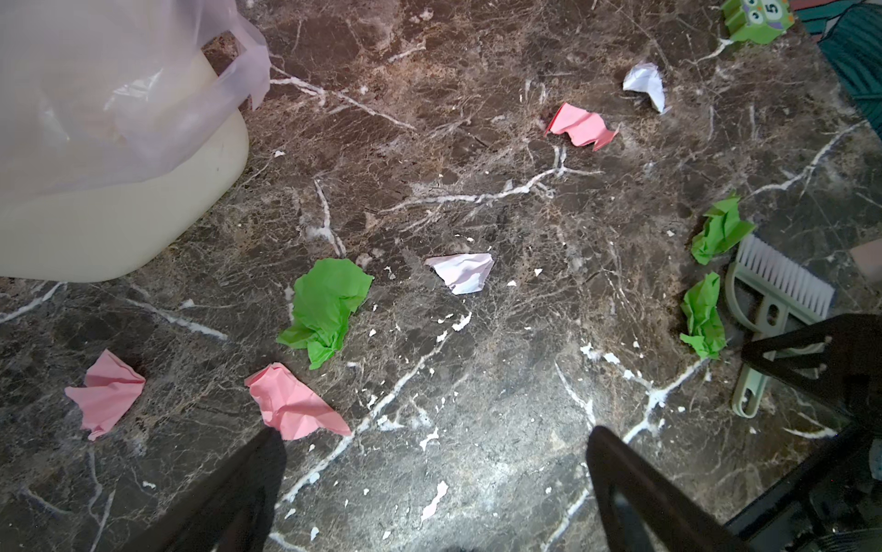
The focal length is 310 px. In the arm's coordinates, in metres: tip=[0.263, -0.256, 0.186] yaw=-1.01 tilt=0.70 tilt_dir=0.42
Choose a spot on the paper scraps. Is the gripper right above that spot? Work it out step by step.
Paper scraps: at (330, 306)
Going straight down, the gripper lands at: (404, 379)
Offset right in the image ≈ -0.062 m
Offset up in the image ≈ 0.055 m
Image right, in the arm's axes = (cos(yaw), sin(yaw)) = (cos(-1.01), sin(-1.01)) = (0.532, -0.847)
Image up, in the arm's axes = (-sin(yaw), cos(yaw)) = (0.847, 0.532)
Move = offset right × image right + offset up × image up = -0.062 × (0.532, -0.847) + 0.055 × (0.847, 0.532) = (0.014, 0.082) m
New position = tip + move = (0.263, -0.256) + (0.014, 0.082) = (0.277, -0.174) m
Distance to move = √(0.014² + 0.082²) = 0.083 m
Lined up (within 0.02 m)? 0.083 ≥ 0.02, so no
